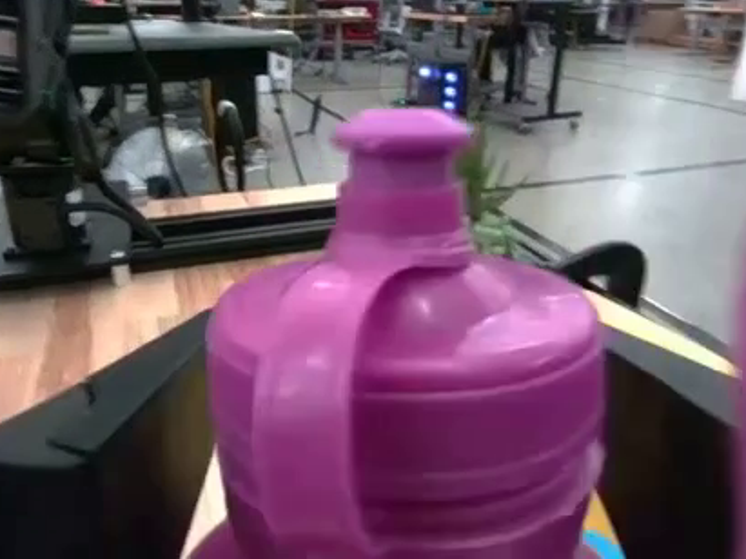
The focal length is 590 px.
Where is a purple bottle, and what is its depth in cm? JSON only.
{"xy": [405, 349], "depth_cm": 6.3}
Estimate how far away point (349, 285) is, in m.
0.065
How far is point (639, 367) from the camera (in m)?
0.081
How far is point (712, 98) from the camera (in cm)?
495.6
